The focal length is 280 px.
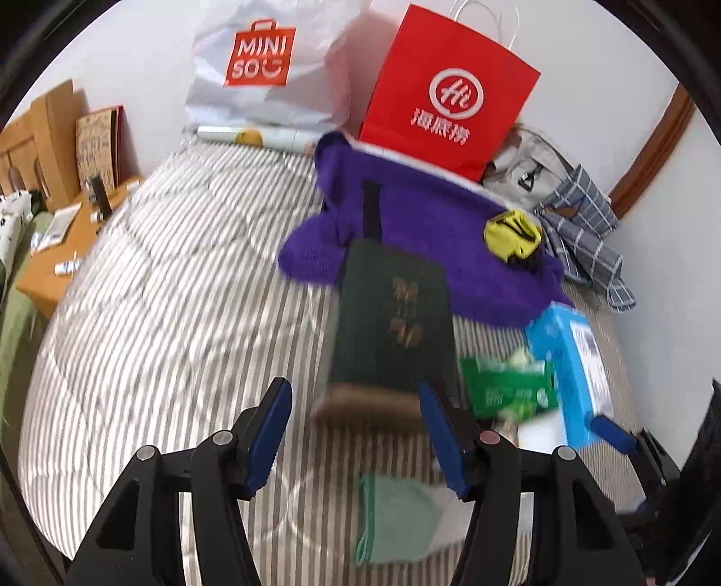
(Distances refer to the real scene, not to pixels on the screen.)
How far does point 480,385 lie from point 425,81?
40.2 centimetres

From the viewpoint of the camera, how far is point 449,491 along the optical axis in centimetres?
17.4

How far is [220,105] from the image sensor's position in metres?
0.274

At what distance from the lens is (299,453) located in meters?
0.164

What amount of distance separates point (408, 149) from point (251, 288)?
0.346m

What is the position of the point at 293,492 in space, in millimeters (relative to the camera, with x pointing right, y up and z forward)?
(-40, -116, 148)

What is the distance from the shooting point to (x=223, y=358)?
0.181m

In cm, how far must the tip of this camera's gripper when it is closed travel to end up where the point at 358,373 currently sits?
0.8

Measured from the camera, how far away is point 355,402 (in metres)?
0.131

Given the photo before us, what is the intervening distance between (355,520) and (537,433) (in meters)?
0.183

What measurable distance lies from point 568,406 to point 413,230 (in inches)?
10.30

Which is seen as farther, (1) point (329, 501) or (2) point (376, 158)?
(2) point (376, 158)

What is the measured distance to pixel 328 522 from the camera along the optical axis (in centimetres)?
14.3

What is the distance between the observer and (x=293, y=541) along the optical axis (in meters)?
0.130

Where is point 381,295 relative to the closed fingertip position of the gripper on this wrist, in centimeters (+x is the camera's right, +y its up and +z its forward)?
(1.6, 4.5, 3.8)

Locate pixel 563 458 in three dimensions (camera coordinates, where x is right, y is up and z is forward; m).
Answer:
(0.064, -0.044, 0.058)

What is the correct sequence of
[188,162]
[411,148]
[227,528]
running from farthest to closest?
[411,148] > [188,162] > [227,528]

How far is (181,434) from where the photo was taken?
5.67 inches

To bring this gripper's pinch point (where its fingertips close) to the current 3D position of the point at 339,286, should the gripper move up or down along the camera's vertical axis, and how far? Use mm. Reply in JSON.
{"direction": "up", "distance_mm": 53}

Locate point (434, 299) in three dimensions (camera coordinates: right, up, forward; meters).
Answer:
(0.053, 0.009, 0.181)

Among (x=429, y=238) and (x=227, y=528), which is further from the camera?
(x=429, y=238)

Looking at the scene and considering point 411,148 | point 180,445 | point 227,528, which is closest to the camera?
point 227,528

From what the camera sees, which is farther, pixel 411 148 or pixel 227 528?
pixel 411 148

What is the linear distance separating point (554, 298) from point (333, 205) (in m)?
0.310

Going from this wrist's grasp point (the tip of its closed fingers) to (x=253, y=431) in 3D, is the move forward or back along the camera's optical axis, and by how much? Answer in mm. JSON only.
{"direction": "back", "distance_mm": 52}

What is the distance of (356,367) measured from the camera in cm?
13.9

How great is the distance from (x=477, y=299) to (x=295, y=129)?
0.324 metres
